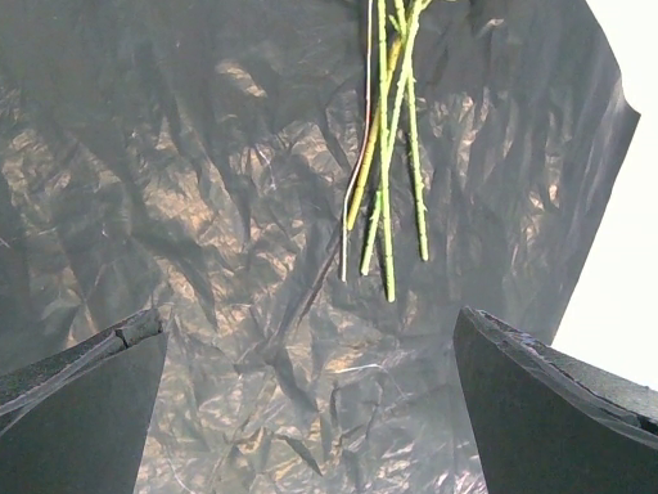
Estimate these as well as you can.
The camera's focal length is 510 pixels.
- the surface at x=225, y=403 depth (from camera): 338 mm
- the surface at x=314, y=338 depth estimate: 371 mm
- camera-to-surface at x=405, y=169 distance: 400 mm
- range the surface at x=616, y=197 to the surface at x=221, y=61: 437 mm
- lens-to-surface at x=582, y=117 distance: 500 mm
